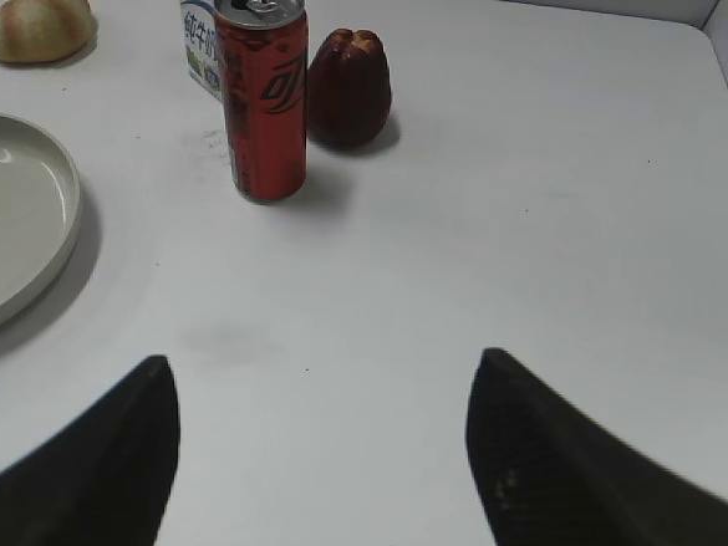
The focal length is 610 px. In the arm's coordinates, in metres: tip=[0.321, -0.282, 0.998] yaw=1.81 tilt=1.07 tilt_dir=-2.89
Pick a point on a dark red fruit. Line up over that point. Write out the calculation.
Dark red fruit: pixel (349, 86)
Going straight down, the gripper lands: below the image
Gap right in the image ≈ 0.020 m
Gap up in the image ≈ 0.322 m
Image right, in the arm's axes = (cos(yaw), sin(yaw)) = (cos(1.81), sin(1.81)) = (-0.237, 0.972)
Image up, in the arm's axes = (-sin(yaw), cos(yaw)) = (-0.972, -0.237)
Move = gap right × image right + gap up × image up = 0.020 × (-0.237, 0.972) + 0.322 × (-0.972, -0.237) = (-0.318, -0.057) m
Goal = tip + move = (0.321, -0.282) + (-0.318, -0.057) = (0.003, -0.339) m
Distance to move = √((-0.318)² + (-0.057)²) = 0.323 m
Lined up already (within 0.02 m)? 0.323 ≥ 0.02, so no
